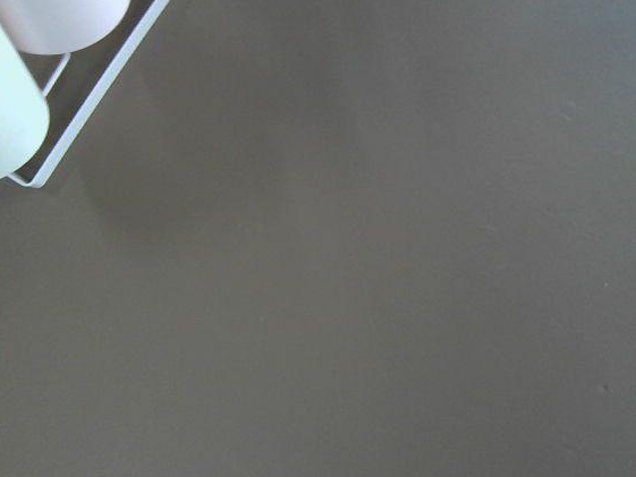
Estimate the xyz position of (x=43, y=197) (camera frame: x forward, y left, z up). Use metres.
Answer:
(0.299, 0.155, 0.023)

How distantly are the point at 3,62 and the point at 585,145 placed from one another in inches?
12.35

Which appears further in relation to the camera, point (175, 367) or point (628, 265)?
point (628, 265)

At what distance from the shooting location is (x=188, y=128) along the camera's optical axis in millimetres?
306

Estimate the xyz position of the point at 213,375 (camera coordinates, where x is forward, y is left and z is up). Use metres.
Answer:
(0.306, 0.060, -0.079)

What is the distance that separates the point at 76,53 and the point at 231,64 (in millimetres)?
86

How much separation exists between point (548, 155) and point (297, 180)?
15.6 cm

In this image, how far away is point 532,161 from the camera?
325 millimetres

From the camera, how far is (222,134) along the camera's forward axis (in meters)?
0.308

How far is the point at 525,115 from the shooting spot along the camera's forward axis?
32.5 centimetres

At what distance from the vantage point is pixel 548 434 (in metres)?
0.323

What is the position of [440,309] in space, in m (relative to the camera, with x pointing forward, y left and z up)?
(0.319, -0.074, -0.043)

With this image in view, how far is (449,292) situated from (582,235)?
9.2 cm

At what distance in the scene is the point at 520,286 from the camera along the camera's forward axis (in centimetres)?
32.3

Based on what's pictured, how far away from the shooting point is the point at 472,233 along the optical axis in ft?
1.054

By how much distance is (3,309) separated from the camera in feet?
0.976

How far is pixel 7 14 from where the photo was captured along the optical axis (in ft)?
0.674

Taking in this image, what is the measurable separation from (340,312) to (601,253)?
168 mm

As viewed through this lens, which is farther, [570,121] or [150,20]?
[570,121]

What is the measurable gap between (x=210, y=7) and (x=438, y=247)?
7.72 inches
